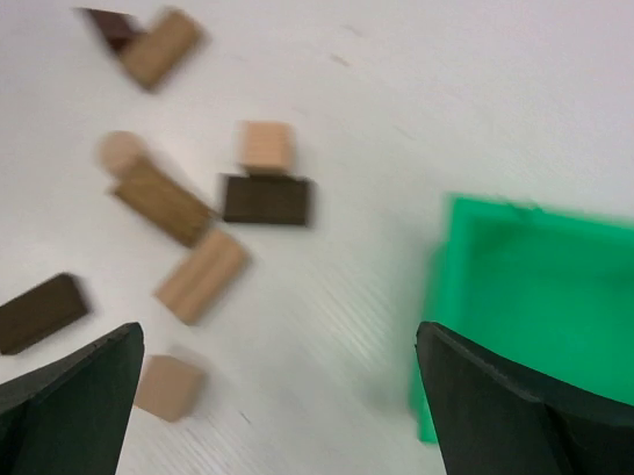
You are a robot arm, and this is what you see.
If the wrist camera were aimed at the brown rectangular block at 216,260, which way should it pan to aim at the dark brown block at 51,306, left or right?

left

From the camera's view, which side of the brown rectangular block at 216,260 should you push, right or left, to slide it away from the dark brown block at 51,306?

left

